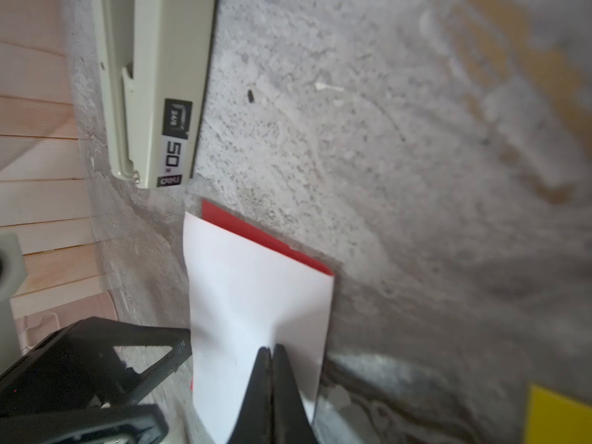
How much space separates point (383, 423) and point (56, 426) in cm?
12.4

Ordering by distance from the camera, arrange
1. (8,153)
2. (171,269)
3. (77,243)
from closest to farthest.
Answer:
1. (171,269)
2. (8,153)
3. (77,243)

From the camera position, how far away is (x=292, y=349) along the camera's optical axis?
0.09m

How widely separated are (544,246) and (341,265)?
0.04 metres

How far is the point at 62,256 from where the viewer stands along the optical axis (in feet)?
1.37

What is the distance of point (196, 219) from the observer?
123mm

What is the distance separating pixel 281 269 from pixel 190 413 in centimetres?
17.3

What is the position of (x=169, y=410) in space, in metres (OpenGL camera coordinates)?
(-0.119, -0.165, -0.222)

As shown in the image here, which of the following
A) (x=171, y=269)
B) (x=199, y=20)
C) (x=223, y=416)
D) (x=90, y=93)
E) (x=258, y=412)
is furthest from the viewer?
(x=90, y=93)

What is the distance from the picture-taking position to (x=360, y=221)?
71 millimetres

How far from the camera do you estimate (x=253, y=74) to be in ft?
0.29

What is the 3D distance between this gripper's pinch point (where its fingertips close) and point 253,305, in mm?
20

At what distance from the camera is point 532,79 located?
4.7 centimetres

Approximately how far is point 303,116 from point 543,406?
0.08 metres

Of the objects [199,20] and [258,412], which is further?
[199,20]

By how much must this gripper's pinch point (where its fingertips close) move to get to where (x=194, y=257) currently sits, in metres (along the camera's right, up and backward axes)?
(-0.044, 0.031, -0.036)

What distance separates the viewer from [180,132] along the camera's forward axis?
10.8 centimetres

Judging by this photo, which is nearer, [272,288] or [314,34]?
[314,34]

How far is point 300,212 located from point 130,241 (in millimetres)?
224

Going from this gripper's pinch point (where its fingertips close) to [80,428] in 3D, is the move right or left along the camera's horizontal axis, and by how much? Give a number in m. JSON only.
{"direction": "left", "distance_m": 0.075}

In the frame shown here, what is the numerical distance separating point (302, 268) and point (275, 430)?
0.04 m

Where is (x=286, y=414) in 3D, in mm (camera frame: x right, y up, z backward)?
(-3, -45, -63)

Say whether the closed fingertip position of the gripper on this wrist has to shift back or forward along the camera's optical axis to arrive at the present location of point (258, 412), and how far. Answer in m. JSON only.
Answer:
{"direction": "back", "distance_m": 0.031}

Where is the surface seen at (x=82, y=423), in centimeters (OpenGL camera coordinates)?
(-8.7, -7.7, -9.3)

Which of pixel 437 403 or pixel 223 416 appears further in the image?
pixel 223 416

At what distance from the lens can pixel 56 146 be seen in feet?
1.27

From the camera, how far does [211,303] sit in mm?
128
